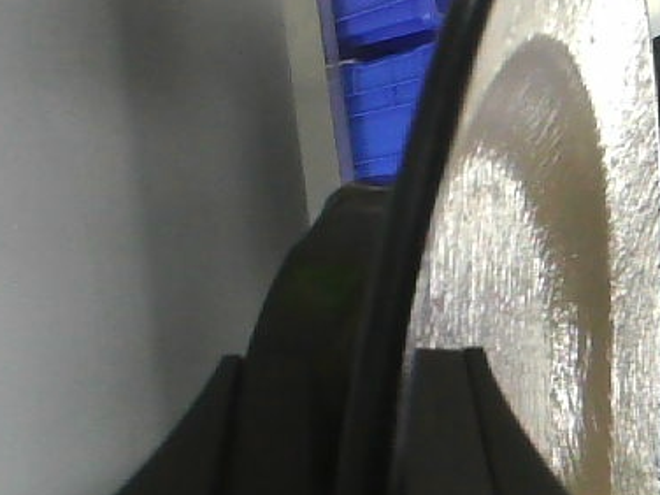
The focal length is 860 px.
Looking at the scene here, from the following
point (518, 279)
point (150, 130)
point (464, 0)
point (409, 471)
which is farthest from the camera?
point (150, 130)

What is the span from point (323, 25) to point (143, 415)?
0.666 metres

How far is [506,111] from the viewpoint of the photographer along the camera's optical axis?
6.82 inches

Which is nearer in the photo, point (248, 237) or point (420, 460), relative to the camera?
point (420, 460)

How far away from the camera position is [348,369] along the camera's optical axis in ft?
0.349

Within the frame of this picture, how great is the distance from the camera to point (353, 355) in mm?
106

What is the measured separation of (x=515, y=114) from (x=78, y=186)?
1.220m

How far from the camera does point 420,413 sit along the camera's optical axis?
9.7 cm

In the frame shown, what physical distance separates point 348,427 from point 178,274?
1409mm

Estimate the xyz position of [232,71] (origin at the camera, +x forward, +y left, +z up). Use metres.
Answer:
(1.667, 0.188, 0.340)

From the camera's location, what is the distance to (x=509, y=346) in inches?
7.65

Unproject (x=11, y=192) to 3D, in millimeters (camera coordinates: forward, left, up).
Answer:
(1221, 442, 77)

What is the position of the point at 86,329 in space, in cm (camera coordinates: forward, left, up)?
(131.1, 36.0, -12.1)

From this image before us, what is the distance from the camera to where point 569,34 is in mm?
182

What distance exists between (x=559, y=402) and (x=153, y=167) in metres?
1.300

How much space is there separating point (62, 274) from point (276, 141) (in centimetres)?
61.0

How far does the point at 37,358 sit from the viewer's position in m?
1.232

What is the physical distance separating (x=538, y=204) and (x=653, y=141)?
6.2cm

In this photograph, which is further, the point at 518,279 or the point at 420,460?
the point at 518,279

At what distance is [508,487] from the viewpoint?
3.33 inches

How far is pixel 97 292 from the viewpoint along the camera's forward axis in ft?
4.379

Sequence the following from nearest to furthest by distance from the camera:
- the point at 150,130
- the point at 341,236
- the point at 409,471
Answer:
the point at 409,471 < the point at 341,236 < the point at 150,130

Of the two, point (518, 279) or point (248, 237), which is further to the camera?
point (248, 237)
